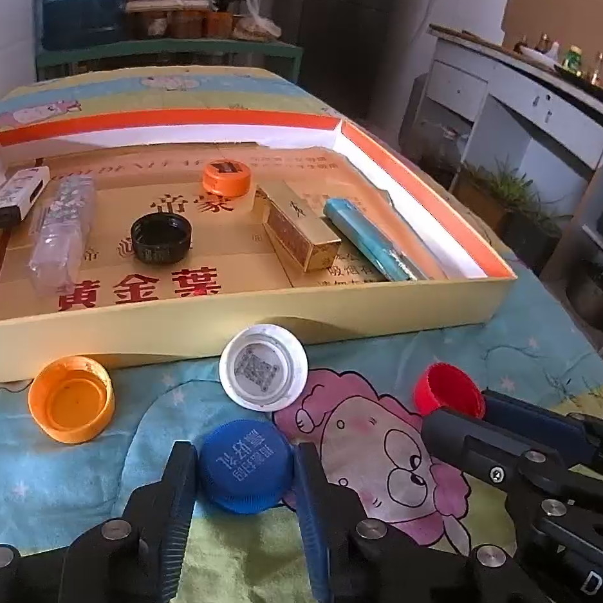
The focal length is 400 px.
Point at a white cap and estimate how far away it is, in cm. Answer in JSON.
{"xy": [263, 374], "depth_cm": 14.4}
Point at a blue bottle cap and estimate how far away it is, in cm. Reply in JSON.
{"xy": [246, 466], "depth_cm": 11.8}
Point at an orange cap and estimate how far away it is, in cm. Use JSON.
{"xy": [228, 177], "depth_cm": 22.4}
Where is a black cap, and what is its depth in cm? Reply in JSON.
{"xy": [162, 239], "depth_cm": 18.9}
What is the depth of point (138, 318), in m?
0.128
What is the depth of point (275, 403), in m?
0.139
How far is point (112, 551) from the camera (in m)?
0.070
